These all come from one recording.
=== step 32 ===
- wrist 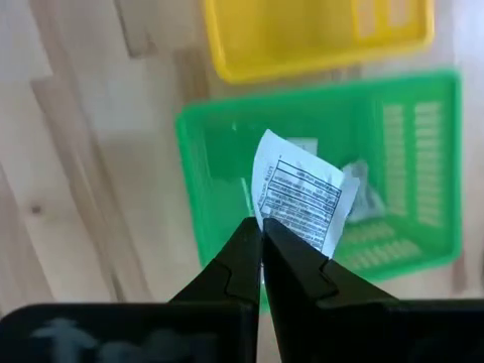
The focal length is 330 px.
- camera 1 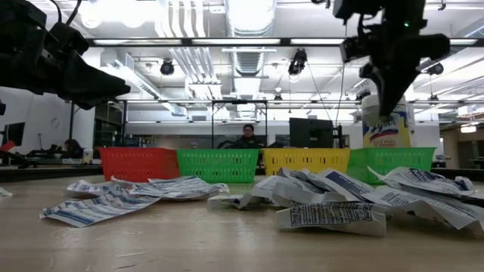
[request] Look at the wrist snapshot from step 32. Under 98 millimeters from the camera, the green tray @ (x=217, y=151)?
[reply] No.
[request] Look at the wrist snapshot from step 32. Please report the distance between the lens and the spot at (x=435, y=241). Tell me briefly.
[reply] Close to 206 millimeters.
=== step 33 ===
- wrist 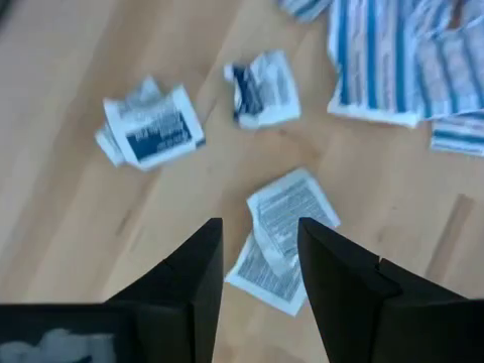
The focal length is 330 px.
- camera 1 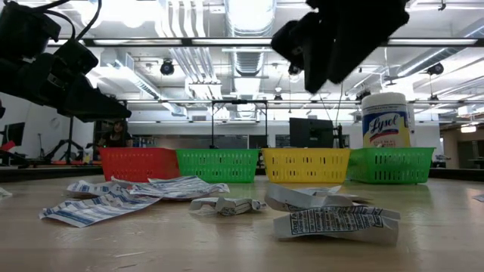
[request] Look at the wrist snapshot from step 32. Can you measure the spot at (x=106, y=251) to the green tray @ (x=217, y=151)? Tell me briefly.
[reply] About 97 millimeters apart.
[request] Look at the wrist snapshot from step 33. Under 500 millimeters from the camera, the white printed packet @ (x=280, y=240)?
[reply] Yes.
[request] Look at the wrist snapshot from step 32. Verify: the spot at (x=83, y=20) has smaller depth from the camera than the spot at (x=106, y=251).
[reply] Yes.
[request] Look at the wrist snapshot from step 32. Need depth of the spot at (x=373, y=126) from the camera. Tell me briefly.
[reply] I'd estimate 229 millimeters.
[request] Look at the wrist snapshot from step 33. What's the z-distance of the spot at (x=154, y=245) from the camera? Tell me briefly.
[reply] Around 205 millimeters.
